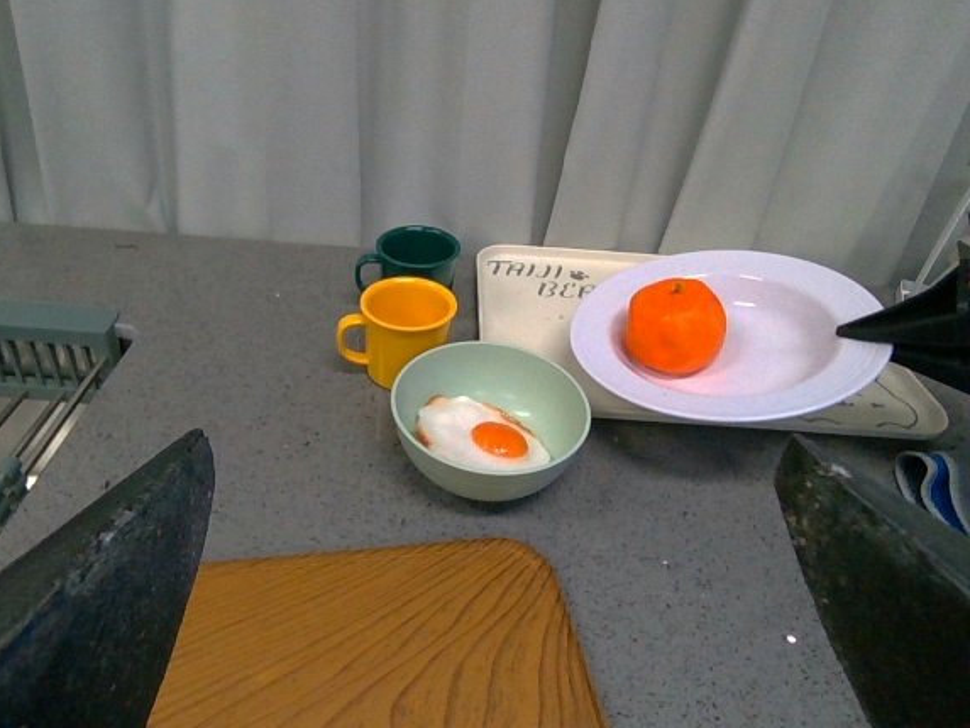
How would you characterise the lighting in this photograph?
Fairly even indoor lighting
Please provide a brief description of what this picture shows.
A speckled grey tabletop in front of a pale curtain holds two mugs, a green bowl containing a fried egg, a cream tray and a wooden board, while a dark gripper at the right edge meets the rim of a pale plate carrying an orange fruit.
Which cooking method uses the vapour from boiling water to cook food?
Steaming
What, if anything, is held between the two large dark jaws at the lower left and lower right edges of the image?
Nothing; they are apart and empty
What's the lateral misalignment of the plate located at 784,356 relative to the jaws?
24 cm to the right
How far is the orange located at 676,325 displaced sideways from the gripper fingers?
16 cm to the right
